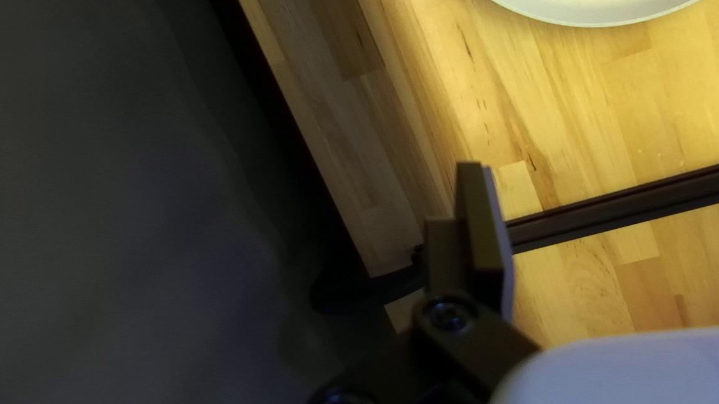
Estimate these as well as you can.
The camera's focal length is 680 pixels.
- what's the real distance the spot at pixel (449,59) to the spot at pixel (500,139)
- 6.8 centimeters.
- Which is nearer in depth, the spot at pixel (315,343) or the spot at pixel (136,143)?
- The spot at pixel (136,143).
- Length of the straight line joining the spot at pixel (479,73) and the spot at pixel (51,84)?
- 28.8 centimeters.
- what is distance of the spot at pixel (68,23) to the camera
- 49.1 centimeters.
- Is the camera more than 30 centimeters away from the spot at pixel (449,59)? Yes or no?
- Yes.
